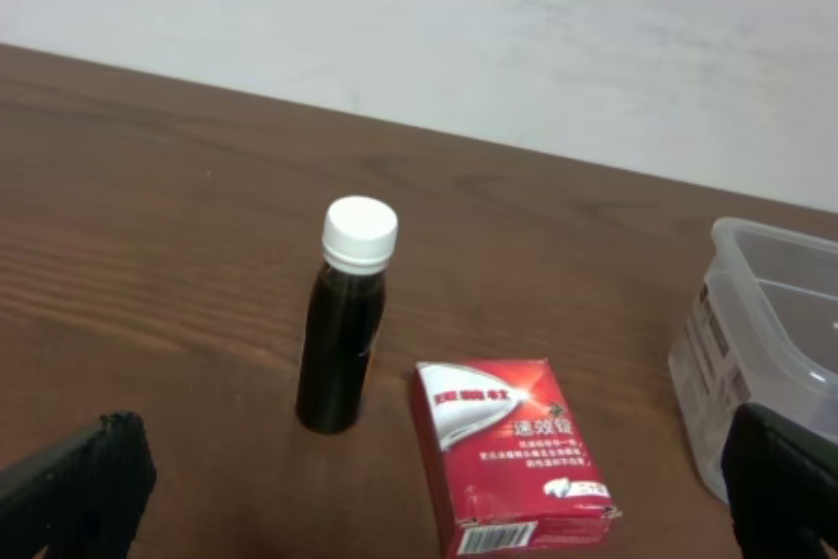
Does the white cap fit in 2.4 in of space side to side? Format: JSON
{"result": true}
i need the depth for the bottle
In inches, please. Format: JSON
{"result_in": 9.8}
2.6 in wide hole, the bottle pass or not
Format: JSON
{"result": true}
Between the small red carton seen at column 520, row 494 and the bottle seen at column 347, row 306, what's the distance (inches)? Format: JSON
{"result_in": 4.1}
